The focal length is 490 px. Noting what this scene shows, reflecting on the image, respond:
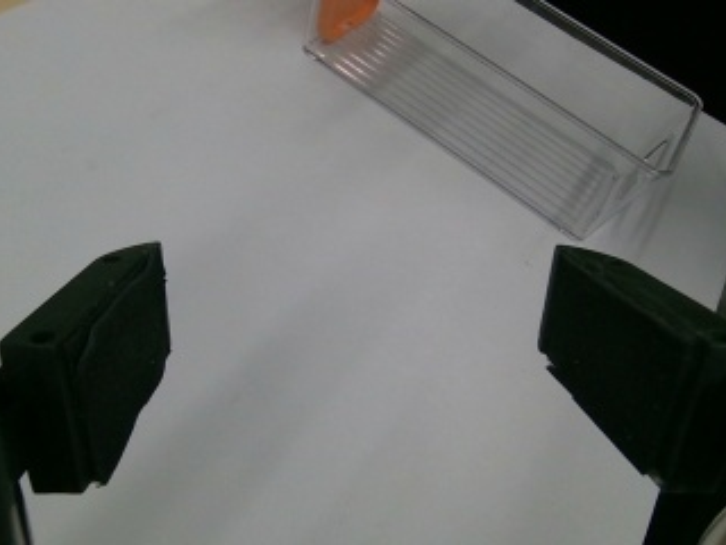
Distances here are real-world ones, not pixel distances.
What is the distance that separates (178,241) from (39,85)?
14.5 cm

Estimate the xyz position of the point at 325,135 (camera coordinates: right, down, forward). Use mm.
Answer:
(-26, -94, 338)

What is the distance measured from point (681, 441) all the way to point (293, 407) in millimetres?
190

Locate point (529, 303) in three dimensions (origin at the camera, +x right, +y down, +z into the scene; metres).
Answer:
(0.103, 0.019, 0.314)

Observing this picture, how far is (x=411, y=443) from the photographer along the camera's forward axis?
24.9 cm

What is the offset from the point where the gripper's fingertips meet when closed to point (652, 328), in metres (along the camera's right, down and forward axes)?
(0.042, 0.006, -0.036)

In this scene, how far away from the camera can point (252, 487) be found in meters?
0.218

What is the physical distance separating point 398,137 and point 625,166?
18.8 centimetres

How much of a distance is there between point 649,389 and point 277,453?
7.27 inches

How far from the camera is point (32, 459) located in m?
0.068

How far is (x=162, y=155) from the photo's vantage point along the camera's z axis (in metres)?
0.293

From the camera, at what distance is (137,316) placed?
0.082 meters

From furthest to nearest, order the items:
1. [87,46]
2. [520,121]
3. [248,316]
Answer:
[520,121] → [87,46] → [248,316]

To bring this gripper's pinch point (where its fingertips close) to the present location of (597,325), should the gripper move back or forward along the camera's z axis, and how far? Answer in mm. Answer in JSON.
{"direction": "back", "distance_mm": 25}

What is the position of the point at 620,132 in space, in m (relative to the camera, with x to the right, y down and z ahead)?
(0.214, -0.117, 0.427)

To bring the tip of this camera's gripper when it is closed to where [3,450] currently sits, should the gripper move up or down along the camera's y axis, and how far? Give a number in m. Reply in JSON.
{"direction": "down", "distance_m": 0.019}

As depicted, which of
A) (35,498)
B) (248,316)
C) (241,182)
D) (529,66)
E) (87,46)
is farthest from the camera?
(529,66)

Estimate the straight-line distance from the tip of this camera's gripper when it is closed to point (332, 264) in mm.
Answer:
177

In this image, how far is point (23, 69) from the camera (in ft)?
0.971

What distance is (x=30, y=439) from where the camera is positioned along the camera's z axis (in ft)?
0.219

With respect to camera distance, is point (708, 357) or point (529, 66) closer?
point (708, 357)

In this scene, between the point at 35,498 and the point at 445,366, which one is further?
the point at 445,366

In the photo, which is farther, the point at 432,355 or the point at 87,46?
the point at 87,46

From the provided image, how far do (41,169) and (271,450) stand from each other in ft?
0.666

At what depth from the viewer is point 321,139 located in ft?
1.099

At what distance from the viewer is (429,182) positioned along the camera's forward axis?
1.123 feet

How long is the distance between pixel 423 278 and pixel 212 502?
0.550 ft
